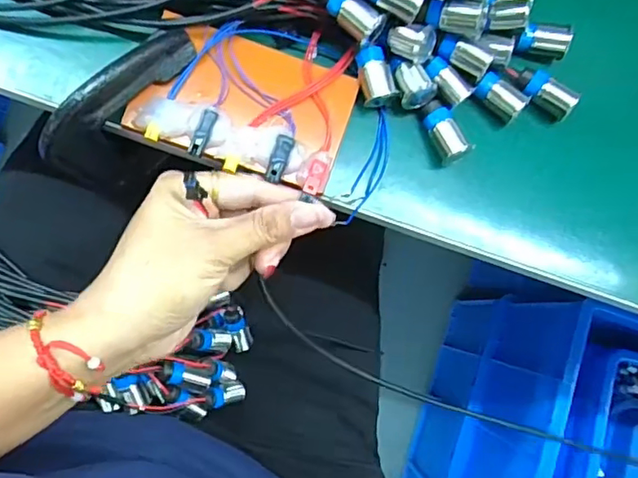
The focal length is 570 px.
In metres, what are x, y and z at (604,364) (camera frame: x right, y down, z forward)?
(0.337, 0.148, 0.667)

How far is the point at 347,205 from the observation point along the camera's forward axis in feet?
1.075

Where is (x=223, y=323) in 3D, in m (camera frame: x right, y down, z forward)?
(-0.076, 0.068, 0.455)

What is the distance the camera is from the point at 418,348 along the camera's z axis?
42.29 inches

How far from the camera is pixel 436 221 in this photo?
0.329m

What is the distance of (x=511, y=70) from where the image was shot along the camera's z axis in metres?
0.336

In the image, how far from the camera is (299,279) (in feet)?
1.689

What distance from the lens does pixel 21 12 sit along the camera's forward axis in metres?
0.307

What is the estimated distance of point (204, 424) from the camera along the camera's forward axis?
0.427 meters

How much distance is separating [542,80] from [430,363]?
2.648ft

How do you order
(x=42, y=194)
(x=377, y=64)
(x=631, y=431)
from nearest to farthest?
(x=377, y=64) → (x=42, y=194) → (x=631, y=431)

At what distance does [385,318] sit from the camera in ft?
3.591

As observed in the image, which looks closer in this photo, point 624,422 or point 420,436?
point 624,422

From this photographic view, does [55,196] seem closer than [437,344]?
Yes

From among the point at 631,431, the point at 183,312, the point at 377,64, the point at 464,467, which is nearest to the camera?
the point at 183,312

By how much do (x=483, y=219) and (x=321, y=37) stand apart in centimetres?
14.2

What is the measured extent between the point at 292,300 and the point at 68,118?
10.76 inches

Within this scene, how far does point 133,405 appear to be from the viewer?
0.405 meters

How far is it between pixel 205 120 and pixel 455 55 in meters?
0.143

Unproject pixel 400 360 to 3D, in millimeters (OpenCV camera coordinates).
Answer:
(155, 233, 1080)

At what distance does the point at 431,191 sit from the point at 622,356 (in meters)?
0.503

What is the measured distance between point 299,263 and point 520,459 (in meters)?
0.381

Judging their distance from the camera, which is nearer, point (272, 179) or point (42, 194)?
point (272, 179)
